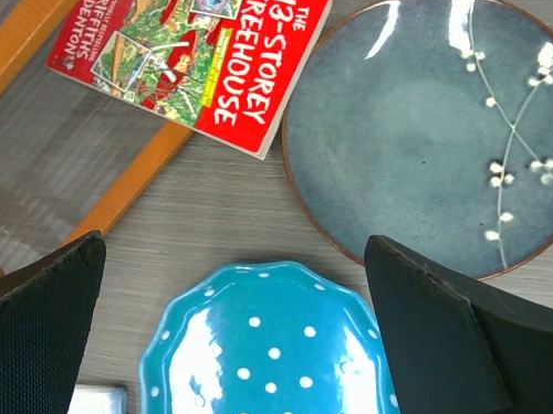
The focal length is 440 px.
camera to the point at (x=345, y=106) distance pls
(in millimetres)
334 mm.

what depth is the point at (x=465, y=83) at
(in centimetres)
32.6 cm.

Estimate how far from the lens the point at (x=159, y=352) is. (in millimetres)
329 mm.

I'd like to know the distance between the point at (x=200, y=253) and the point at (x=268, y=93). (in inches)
5.4 in.

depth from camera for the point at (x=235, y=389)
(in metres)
0.329 m.

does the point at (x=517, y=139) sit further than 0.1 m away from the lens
Yes.

